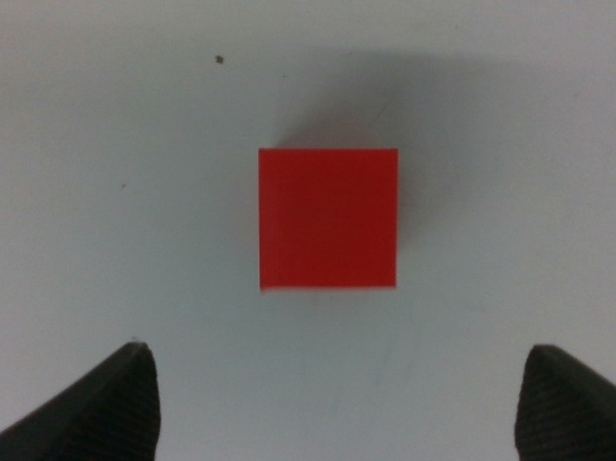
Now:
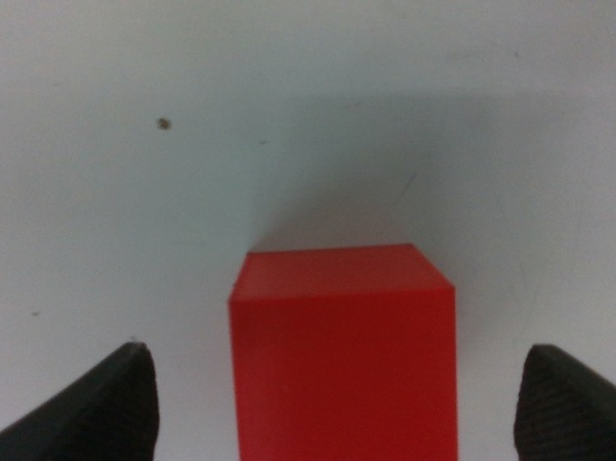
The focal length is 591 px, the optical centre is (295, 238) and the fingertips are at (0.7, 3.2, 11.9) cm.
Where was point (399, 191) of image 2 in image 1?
[373, 116]
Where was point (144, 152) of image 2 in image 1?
[205, 79]
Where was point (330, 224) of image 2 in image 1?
[326, 136]
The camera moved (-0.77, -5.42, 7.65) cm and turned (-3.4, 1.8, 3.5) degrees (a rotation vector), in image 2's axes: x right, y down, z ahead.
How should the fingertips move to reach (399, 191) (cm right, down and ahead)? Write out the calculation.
Match in image 1: (373, 116)
Lens distortion: small
Corrected for the turn = (373, 116) rotated by (3.4, -1.8, -3.5) degrees = (346, 75)
Parallax in y = 75 - 191 = -116 px
Pixels from centre = 75 - 238 = -163 px
Depth = (focal length * move down - pixels from centre * move ahead) / parallax = (591 * (-5.42) - (-163) * 7.65) / (-116) = (-3203.22 - (-1246.95)) / (-116) = -1956.27 / (-116) = 16.9 cm
Right of the camera = (x - centre x) * depth / focal length = (399 - 295) * 16.9 / 591 = 3.0 cm
Down from the camera = (y - centre y) * depth / focal length = (191 - 238) * 16.9 / 591 = -1.3 cm
From the fingertips = (right, down, depth) - fingertips = (3.0, -1.3, 16.9) - (0.7, 3.2, 11.9) = (2.3, -4.5, 5.0) cm
Would closing now pinch that exact spot? no
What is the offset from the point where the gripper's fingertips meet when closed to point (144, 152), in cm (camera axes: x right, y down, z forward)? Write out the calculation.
Match in image 1: (205, 79)
Lens distortion: small
Corrected for the turn = (205, 79) rotated by (3.4, -1.8, -3.5) degrees = (173, 46)
Parallax in y = 46 - 152 = -106 px
Pixels from centre = 46 - 238 = -192 px
Depth = (focal length * move down - pixels from centre * move ahead) / parallax = (591 * (-5.42) - (-192) * 7.65) / (-106) = (-3203.22 - (-1468.8)) / (-106) = -1734.42 / (-106) = 16.4 cm
Right of the camera = (x - centre x) * depth / focal length = (144 - 295) * 16.4 / 591 = -4.2 cm
Down from the camera = (y - centre y) * depth / focal length = (152 - 238) * 16.4 / 591 = -2.4 cm
From the fingertips = (right, down, depth) - fingertips = (-4.2, -2.4, 16.4) - (0.7, 3.2, 11.9) = (-4.9, -5.6, 4.5) cm
Would closing now pinch that exact spot? no
